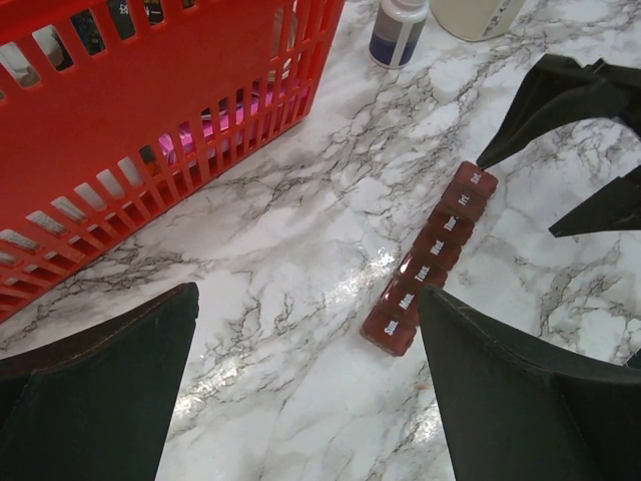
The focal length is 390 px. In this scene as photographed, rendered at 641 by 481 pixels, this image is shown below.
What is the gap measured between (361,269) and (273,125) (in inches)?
5.95

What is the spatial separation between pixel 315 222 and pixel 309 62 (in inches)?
5.34

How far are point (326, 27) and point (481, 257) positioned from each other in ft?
0.788

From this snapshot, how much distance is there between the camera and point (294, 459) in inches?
11.47

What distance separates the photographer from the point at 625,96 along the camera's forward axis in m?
0.229

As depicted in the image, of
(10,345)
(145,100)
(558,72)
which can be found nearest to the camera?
(145,100)

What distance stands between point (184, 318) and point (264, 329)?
0.192 m

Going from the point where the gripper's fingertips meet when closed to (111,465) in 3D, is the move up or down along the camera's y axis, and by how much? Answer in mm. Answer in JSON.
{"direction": "down", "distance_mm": 33}

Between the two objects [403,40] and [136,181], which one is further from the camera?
[403,40]

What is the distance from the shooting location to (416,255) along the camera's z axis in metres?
0.337

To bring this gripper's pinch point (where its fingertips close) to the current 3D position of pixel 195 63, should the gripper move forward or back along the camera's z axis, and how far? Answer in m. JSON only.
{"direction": "forward", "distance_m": 0.076}

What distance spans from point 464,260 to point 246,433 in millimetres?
239

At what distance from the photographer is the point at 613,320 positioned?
0.359 metres

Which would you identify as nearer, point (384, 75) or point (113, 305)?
point (113, 305)

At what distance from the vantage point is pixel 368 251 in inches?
14.13

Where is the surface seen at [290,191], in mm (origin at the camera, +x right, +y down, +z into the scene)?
(-31, -50, 372)

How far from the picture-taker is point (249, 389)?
1.003 ft

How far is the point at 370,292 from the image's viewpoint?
0.345 meters

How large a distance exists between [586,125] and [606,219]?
219 mm

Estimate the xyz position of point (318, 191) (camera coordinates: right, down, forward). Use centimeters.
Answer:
(-0.4, -5.1, 37.5)

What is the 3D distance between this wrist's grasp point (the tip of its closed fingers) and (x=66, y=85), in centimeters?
14.6

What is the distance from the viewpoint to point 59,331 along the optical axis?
0.306 meters

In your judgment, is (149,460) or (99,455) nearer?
(99,455)

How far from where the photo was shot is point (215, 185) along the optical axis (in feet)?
1.201

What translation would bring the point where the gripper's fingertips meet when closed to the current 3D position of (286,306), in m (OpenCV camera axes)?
(-0.024, 0.033, 0.183)

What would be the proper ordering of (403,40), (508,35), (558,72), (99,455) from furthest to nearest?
(508,35)
(403,40)
(558,72)
(99,455)

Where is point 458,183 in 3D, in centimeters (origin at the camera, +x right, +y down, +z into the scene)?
(12.7, -5.8, 36.8)
